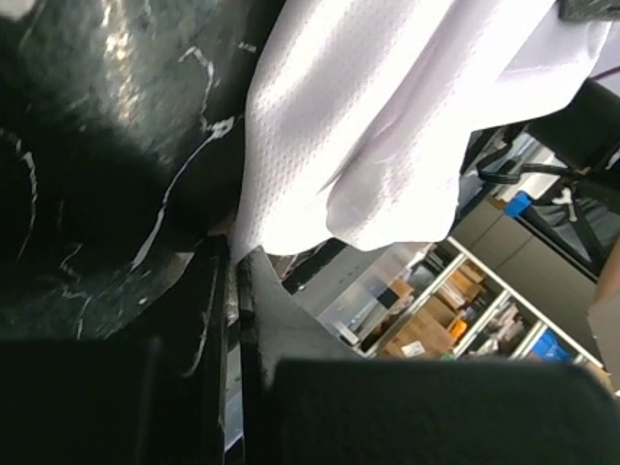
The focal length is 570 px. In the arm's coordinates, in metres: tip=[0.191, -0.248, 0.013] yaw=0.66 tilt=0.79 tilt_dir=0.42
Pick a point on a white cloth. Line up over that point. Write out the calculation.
White cloth: at (419, 35)
Going straight down, the gripper lands at: (223, 233)
Gap right in the picture ~ 0.038 m
Gap up in the picture ~ 0.058 m
Picture right, in the arm's axes = (cos(yaw), sin(yaw)) = (cos(0.66), sin(0.66)) = (0.790, 0.613)
Picture up, in the arm's axes = (-sin(yaw), cos(yaw)) = (-0.613, 0.790)
Move = gap right * picture right + gap up * picture up = 0.038 * (0.790, 0.613) + 0.058 * (-0.613, 0.790) = (-0.006, 0.069) m
Target = tip + move = (0.191, -0.248) + (-0.006, 0.069) = (0.185, -0.179) m
Distance to move = sqrt((-0.006)**2 + 0.069**2) = 0.069 m
Lined up before the move (within 0.02 m)? 0.069 >= 0.02, so no
